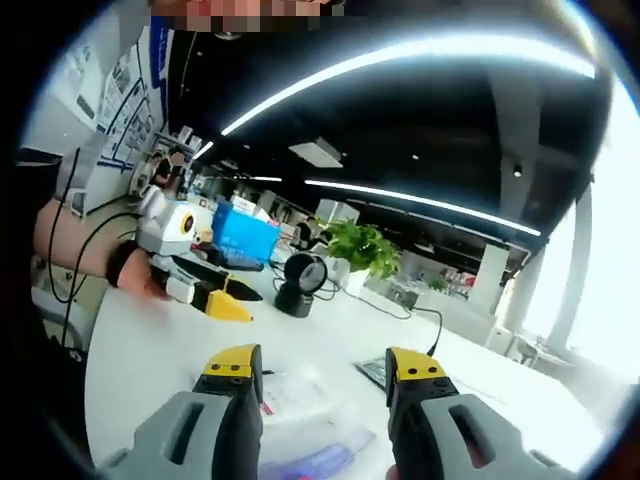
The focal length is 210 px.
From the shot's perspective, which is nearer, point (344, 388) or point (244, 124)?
point (344, 388)

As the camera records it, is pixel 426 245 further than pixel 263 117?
Yes

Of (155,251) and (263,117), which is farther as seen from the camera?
(263,117)

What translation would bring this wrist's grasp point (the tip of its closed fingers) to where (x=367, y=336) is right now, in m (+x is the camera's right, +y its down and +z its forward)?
(0.070, 0.158, 0.343)

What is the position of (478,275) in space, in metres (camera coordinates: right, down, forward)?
(3.574, 0.704, 4.315)

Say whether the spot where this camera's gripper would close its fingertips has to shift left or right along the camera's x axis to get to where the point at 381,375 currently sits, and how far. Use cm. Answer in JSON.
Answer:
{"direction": "right", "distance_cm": 6.8}

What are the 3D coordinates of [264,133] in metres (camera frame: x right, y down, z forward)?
(-1.585, -2.620, 4.219)

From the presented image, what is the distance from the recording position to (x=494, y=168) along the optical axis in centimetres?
217.8

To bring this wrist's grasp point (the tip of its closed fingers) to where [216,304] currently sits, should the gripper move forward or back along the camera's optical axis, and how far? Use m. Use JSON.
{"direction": "forward", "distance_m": 0.058}

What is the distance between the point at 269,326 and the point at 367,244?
2.044 ft

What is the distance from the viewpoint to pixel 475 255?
181.75 inches

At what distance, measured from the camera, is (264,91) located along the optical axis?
2.662m

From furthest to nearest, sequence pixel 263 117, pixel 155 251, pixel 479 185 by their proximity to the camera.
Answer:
pixel 263 117
pixel 479 185
pixel 155 251

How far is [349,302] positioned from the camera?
2.388 ft

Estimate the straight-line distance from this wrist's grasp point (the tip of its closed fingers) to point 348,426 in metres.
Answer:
0.144

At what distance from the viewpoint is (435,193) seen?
3713 millimetres

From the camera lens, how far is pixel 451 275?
4.899 meters

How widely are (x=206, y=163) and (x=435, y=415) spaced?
7.212 meters

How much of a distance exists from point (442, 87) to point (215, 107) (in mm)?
4449

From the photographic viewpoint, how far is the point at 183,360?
16.0cm

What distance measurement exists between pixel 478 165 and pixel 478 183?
1.469 feet

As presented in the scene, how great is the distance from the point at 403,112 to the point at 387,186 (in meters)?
2.226

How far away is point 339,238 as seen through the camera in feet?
2.871

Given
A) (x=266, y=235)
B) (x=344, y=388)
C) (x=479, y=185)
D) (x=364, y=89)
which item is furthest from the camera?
(x=479, y=185)

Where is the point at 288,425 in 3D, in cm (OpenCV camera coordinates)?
(-4.0, 16.0, 13.7)

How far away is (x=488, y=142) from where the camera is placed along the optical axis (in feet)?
6.112

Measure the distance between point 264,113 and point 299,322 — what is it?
167.77 inches
